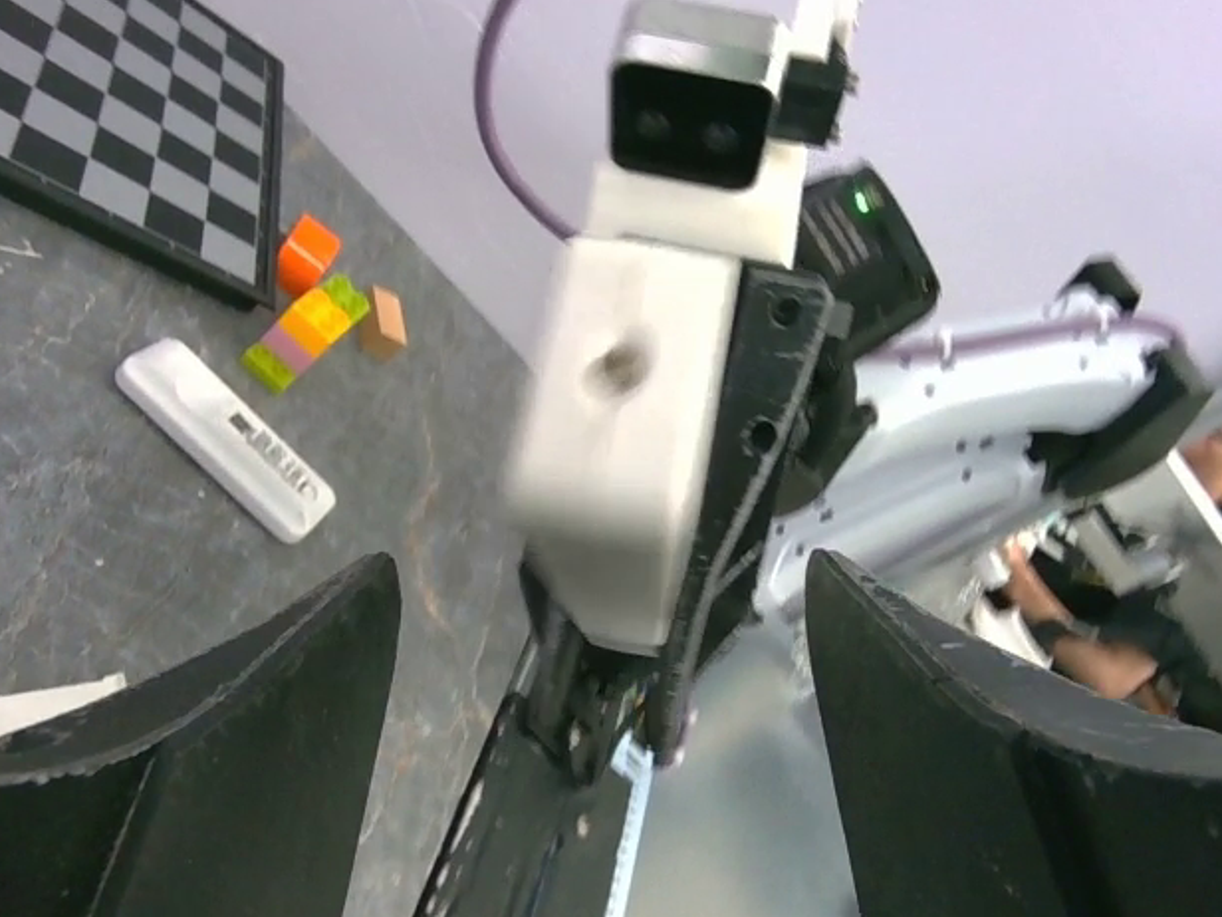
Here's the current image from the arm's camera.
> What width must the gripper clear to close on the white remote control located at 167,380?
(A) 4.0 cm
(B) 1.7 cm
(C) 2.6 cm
(A)
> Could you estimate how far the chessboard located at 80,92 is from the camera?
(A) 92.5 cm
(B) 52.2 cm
(B)
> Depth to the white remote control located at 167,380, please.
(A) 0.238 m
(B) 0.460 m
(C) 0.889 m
(B)
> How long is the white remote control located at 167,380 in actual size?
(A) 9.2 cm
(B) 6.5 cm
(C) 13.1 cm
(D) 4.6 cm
(C)
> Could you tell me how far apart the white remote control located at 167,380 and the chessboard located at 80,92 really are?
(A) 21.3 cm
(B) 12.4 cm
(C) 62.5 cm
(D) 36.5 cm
(A)
